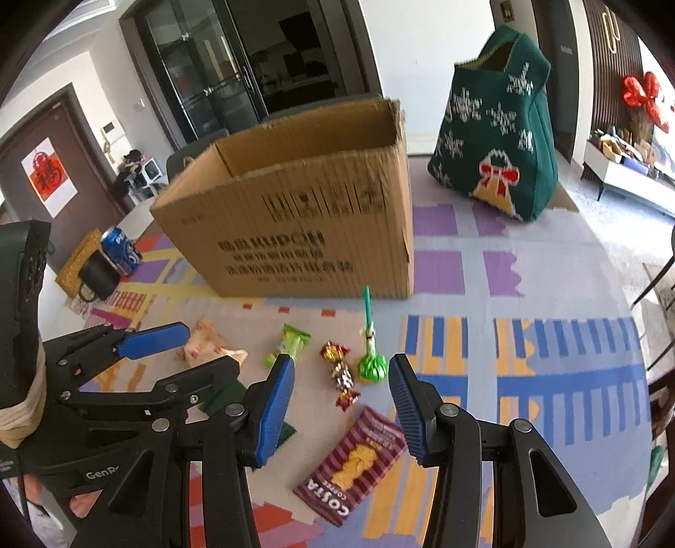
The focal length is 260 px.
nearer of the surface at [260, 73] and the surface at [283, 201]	the surface at [283, 201]
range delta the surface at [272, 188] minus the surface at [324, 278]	-0.07 meters
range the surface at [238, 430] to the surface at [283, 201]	0.14 meters
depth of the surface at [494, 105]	0.19 meters
